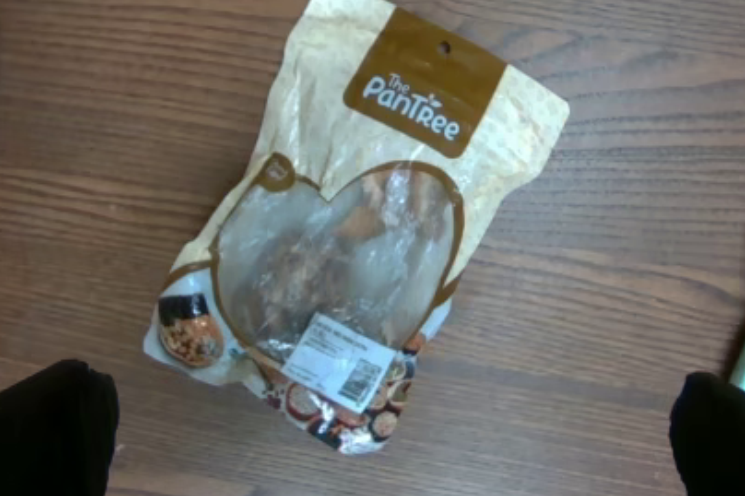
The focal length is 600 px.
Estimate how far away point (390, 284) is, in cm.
31.5
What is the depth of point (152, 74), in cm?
34.2
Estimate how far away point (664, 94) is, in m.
0.33
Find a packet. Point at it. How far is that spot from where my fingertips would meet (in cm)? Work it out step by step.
Where the fingertips would meet: at (382, 398), depth ≈ 9.5 cm
Packet: at (412, 128), depth ≈ 30.7 cm
Forward = object depth - fingertip depth = 30.7 - 9.5 = 21.2 cm
Right of the fingertips ≈ 1.3 cm
Down from the fingertips ≈ -6.3 cm
Total distance = sqrt(forward^2 + right^2 + down^2) = sqrt(21.2^2 + 1.3^2 + (-6.3)^2) = 22.2 cm
